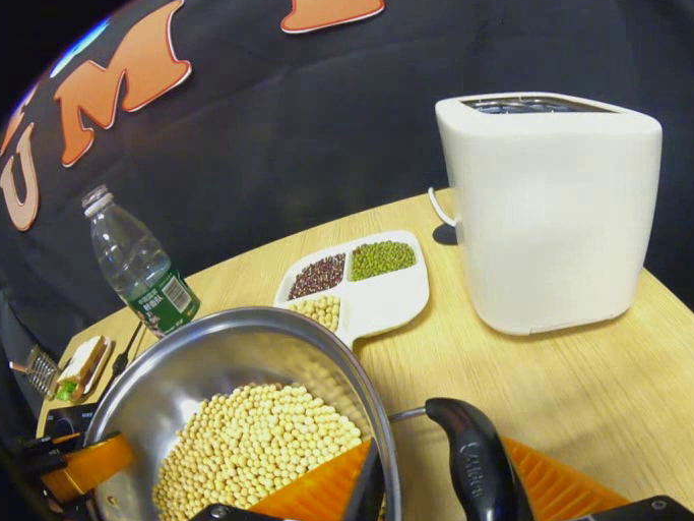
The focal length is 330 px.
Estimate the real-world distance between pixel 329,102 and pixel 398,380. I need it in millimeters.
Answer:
About 466 millimeters.
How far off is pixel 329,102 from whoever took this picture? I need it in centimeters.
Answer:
About 46.7 centimeters.
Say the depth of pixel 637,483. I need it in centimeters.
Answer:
Close to 7.3 centimeters.
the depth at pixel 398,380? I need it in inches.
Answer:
It's roughly 8.0 inches from the lens.
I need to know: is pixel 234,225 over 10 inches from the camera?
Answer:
yes
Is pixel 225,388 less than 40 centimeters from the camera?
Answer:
yes
